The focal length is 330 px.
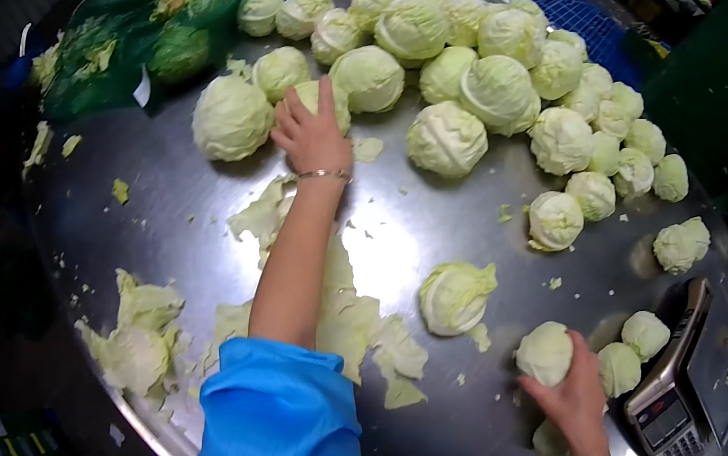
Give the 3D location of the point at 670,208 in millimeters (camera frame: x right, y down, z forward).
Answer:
(704, -54, 507)

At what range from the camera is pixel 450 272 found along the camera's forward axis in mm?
371

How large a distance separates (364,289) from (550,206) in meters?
0.290

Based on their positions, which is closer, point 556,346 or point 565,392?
point 565,392

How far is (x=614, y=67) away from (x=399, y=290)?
94.58 inches

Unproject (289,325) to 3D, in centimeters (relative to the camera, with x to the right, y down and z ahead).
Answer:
(-6.0, 7.6, 24.5)

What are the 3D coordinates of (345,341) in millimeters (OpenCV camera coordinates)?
(-25, 143, 395)

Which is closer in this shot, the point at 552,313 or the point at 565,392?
the point at 565,392

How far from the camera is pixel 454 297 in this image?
35.7 centimetres

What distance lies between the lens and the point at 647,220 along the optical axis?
0.496 meters

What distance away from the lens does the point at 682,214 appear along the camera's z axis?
20.02 inches

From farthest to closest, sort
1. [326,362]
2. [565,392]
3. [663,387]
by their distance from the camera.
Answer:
1. [663,387]
2. [565,392]
3. [326,362]

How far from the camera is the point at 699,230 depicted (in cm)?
40.4

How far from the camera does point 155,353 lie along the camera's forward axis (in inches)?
14.66

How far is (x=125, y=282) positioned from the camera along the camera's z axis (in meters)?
0.405

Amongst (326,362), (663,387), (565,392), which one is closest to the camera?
(326,362)

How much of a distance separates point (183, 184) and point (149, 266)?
0.448 feet

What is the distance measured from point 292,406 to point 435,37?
453mm

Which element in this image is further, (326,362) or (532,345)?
(532,345)

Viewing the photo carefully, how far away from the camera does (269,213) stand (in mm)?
433

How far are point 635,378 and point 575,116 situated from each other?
0.429m

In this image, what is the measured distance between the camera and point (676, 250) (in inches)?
16.16

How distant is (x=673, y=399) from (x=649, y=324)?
173mm
